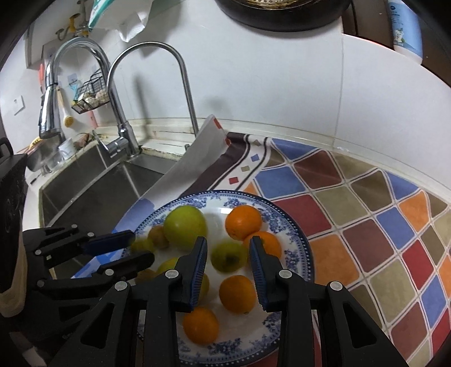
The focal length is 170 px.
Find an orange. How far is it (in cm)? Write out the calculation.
Position in the image: (243, 221)
Endpoints: (226, 231), (259, 211)
Size in the image = √((259 - 226)² + (231 - 211)²) = 39 px
True size ≈ 4.1 cm
Depth = focal length · true size / size in the image = 170 · 4.1 / 39 = 17.9 cm
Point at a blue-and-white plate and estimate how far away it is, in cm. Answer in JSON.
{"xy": [246, 338], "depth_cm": 11.2}
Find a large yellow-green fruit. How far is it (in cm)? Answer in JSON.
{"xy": [185, 223], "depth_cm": 17.2}
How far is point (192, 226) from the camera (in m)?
0.173
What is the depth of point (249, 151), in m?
0.332
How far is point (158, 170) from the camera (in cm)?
37.4
